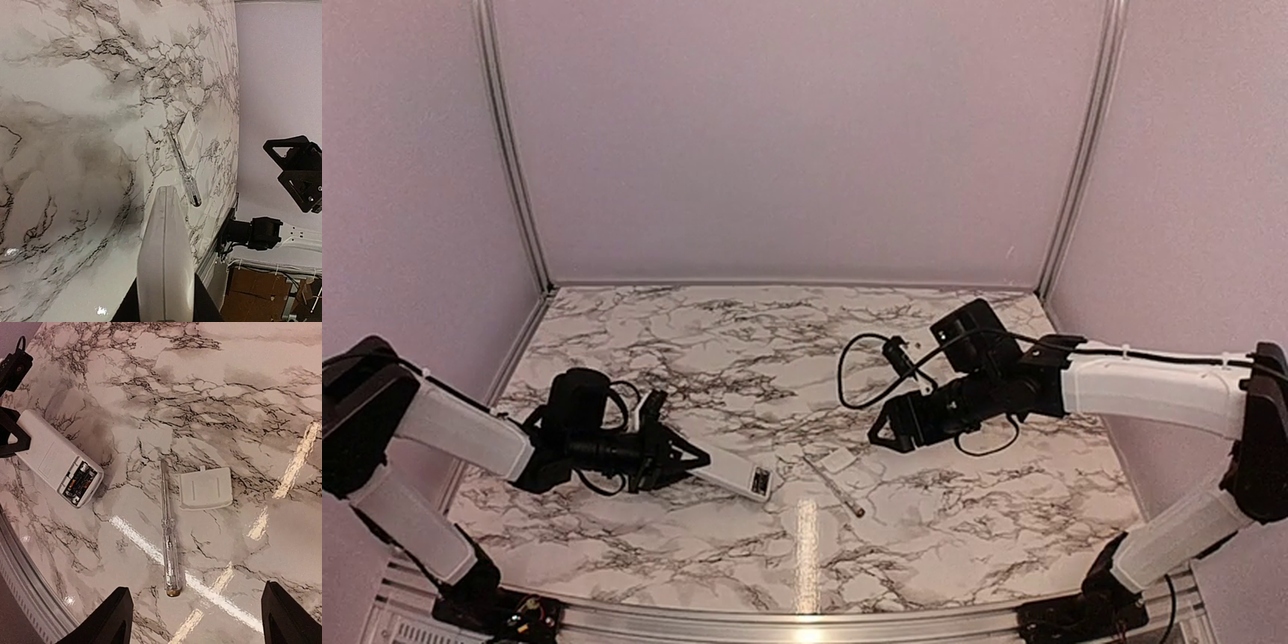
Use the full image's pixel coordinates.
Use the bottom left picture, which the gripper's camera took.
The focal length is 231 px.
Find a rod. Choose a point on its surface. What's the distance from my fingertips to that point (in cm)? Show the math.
Where the fingertips would meet: pixel (197, 596), depth ≈ 9.4 cm
Rod: pixel (168, 530), depth ≈ 20.9 cm
Forward = object depth - fingertip depth = 20.9 - 9.4 = 11.5 cm
Right of the fingertips ≈ -2.4 cm
Down from the fingertips ≈ -0.6 cm
Distance = √(forward² + right² + down²) = √(11.5² + (-2.4)² + (-0.6)²) = 11.8 cm
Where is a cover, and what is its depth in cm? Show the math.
Pixel: (206, 489)
Edge pixels: (179, 489), (231, 485)
Span in the image = √((231 - 179)² + (489 - 485)²) = 52 px
True span ≈ 4.9 cm
Distance = focal length × true span / span in the image = 231 × 4.9 / 52 = 21.8 cm
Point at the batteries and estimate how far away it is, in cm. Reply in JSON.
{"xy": [81, 483], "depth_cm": 22.1}
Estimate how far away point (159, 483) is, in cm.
22.6
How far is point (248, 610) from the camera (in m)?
0.180
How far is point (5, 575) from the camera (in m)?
0.331
